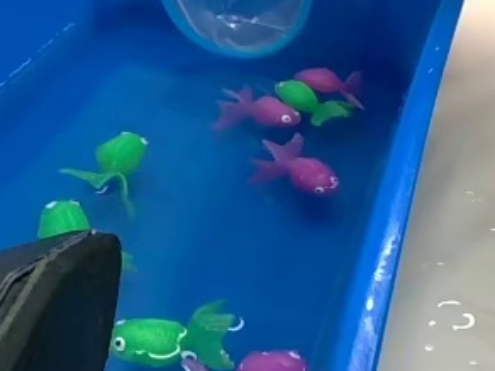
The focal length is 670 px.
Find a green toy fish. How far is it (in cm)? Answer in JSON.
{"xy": [117, 156], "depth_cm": 26.4}
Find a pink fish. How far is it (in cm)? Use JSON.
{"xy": [268, 112], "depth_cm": 31.0}
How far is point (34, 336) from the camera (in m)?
0.065
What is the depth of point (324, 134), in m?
0.318
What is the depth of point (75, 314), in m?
0.077
